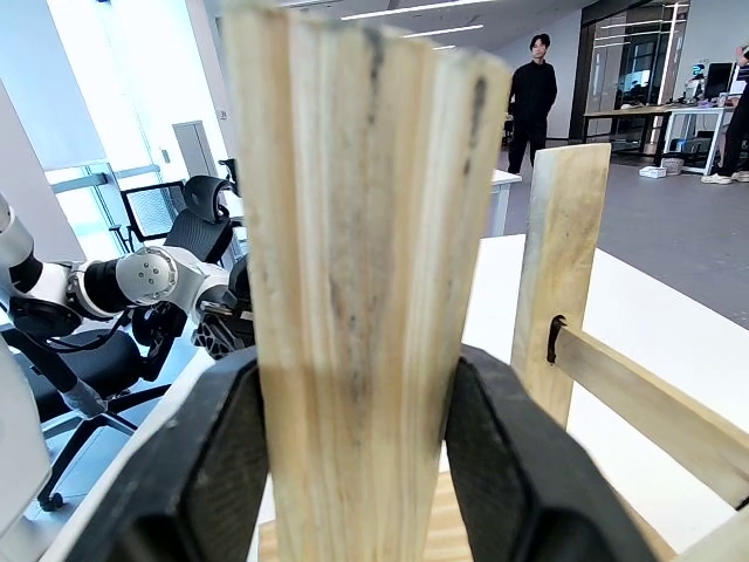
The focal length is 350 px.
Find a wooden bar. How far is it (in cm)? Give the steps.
Location: (570, 175)
Edges: (520, 276), (588, 285)
Size in the image = sqrt((588 - 520)^2 + (285 - 276)^2) = 69 px
Real size: about 3.5 cm
Distance = focal length * real size / size in the image = 350 * 3.5 / 69 = 17.8 cm
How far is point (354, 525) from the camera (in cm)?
8.9
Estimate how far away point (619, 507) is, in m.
0.05
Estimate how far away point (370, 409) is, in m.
0.08
